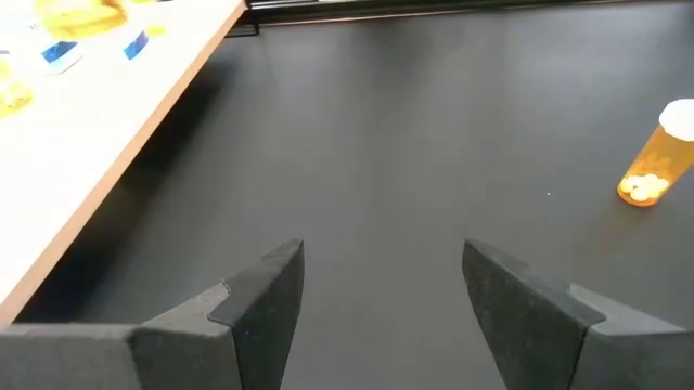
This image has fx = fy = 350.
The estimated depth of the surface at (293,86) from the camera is 35.3 centimetres.
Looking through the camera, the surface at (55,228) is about 20.3 centimetres away.
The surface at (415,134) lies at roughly 28.4 centimetres from the camera.
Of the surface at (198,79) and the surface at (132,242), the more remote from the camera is the surface at (198,79).
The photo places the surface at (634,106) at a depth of 27.3 centimetres.
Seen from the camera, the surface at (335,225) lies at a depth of 23.7 centimetres.
